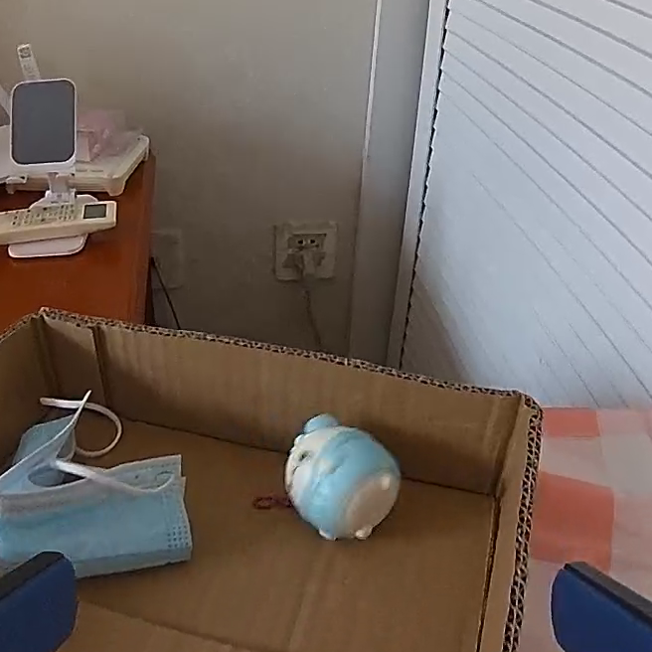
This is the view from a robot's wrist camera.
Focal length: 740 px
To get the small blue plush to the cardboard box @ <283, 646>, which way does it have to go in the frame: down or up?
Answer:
down
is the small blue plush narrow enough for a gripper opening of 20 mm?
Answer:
nope
